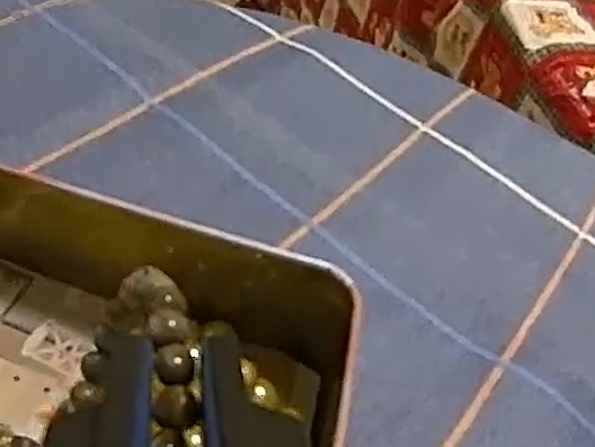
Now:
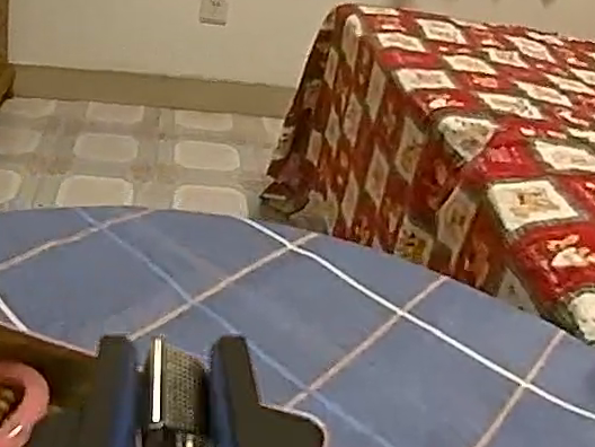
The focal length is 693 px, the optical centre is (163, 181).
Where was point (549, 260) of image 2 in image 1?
[579, 88]
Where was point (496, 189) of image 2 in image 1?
[511, 3]
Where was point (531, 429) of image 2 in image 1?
[594, 297]
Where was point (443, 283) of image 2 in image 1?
[471, 97]
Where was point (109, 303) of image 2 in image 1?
[43, 106]
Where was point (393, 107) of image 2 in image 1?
out of view
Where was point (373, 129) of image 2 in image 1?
out of view
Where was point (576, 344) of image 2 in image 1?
out of view
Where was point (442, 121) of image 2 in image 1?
out of view
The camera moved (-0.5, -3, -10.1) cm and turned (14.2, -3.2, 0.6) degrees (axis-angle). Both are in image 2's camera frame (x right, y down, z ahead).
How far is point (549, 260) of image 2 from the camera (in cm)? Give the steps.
In image 1: (579, 88)
Lens distortion: too large to triangulate
Estimated depth ≈ 50.5 cm
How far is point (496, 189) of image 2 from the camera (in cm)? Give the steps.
In image 1: (511, 3)
Lens distortion: too large to triangulate
Estimated depth ≈ 62.1 cm
